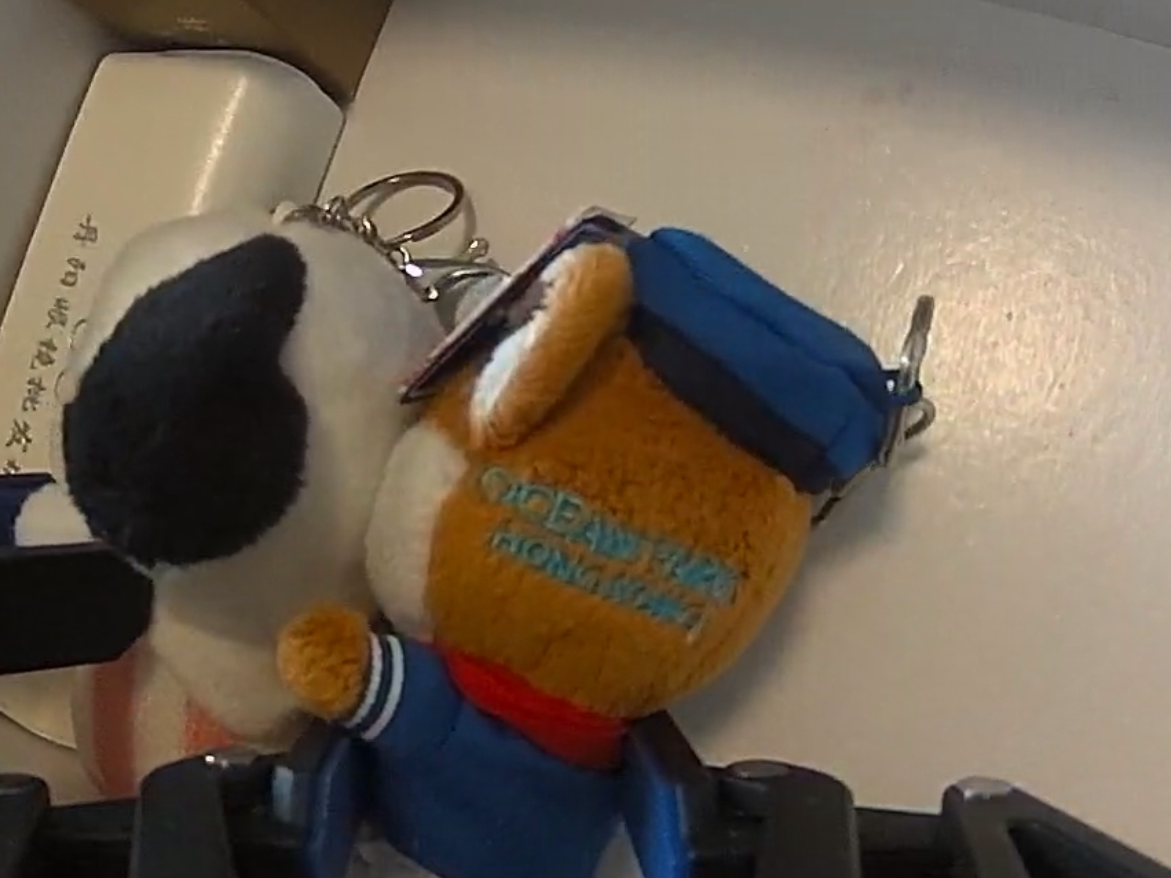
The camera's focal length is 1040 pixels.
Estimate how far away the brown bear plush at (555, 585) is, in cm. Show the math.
Real size ≈ 5.4 cm
Edges: (385, 476), (706, 682)
Size in the image = √((706 − 385)² + (682 − 476)²) = 381 px
Depth = focal length × real size / size in the image = 1040 × 5.4 / 381 = 14.7 cm
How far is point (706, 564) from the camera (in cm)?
14.1
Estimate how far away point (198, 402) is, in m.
0.14
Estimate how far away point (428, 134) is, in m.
0.23
